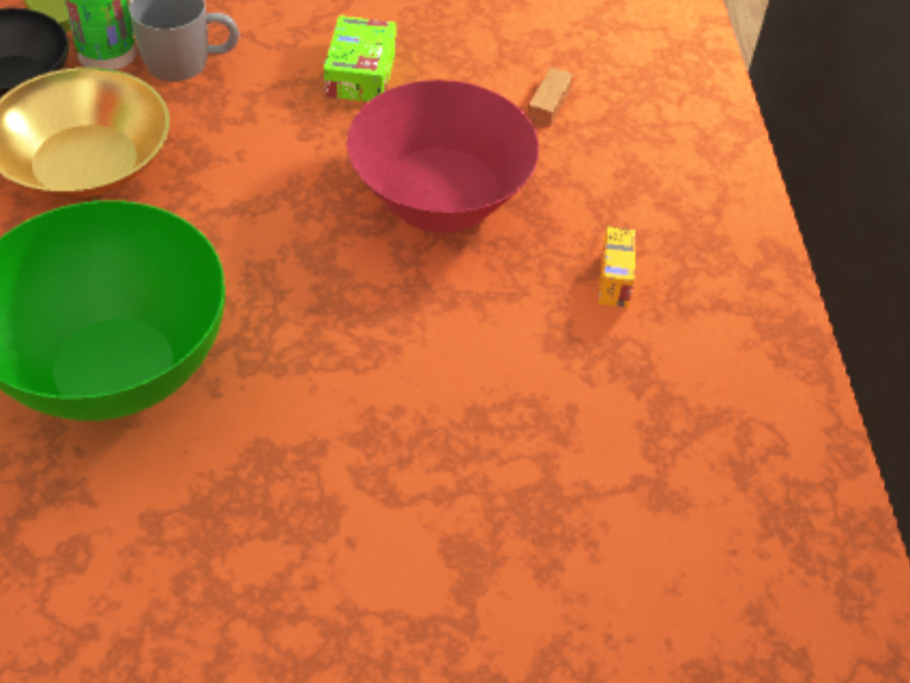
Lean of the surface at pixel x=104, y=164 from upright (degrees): 90 deg
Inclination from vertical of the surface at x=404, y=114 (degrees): 29 deg
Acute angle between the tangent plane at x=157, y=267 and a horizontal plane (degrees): 57 deg
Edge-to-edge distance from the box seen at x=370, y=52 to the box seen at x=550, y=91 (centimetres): 14.9 centimetres
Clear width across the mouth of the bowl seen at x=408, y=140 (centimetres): 17.7 centimetres
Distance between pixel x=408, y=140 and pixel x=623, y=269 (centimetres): 26.6 centimetres
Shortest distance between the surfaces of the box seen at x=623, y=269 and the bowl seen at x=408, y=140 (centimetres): 8.4 centimetres
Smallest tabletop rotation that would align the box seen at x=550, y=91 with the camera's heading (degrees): 19 deg
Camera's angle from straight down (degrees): 38 deg
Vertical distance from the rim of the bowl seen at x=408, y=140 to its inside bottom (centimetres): 5.9 centimetres
